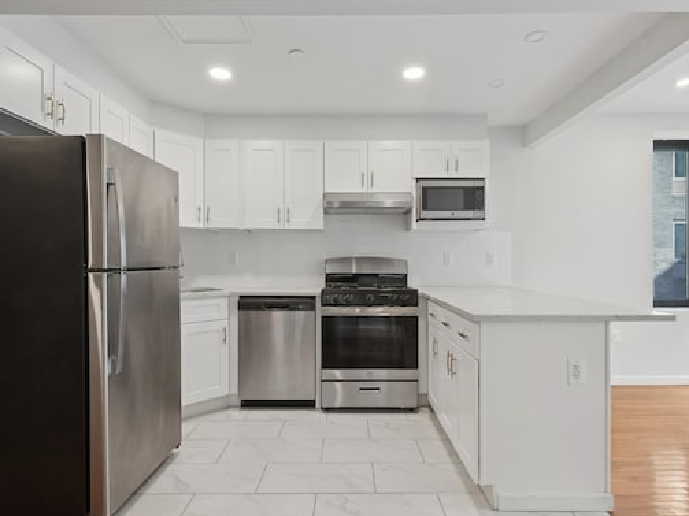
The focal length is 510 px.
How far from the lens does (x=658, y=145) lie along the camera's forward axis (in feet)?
15.6

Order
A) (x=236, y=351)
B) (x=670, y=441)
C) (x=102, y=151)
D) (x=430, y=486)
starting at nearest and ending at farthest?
(x=102, y=151) < (x=430, y=486) < (x=670, y=441) < (x=236, y=351)

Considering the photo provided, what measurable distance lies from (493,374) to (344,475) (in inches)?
39.1

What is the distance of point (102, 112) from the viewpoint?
3.07 meters

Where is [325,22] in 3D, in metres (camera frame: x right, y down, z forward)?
(-0.10, -1.23, 2.67)

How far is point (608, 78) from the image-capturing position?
10.5 feet

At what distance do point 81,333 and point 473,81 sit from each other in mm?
2905

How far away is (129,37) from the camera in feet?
9.43

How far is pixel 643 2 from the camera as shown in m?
2.11

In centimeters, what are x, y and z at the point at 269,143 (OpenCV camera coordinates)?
(-63, -96, 428)

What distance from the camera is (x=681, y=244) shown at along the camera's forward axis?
15.6 ft

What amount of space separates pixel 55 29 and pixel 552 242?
4.12 meters

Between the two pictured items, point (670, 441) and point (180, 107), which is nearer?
point (670, 441)

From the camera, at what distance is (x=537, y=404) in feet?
7.51

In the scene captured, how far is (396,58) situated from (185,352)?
2.45 metres

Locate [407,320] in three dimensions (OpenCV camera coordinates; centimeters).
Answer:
(49, 49, 391)

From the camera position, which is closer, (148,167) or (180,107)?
(148,167)

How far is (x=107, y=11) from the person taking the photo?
2.21m

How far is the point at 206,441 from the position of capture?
3209 millimetres

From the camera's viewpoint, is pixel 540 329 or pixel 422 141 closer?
pixel 540 329

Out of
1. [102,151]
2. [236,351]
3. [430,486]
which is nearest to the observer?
[102,151]

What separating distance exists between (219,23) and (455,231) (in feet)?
8.72

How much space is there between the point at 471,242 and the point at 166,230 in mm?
2803
